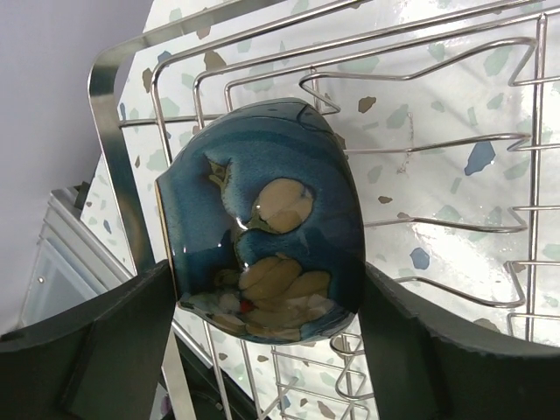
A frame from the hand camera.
distance from fingertips to the dark blue bowl at (263, 227): 4 cm
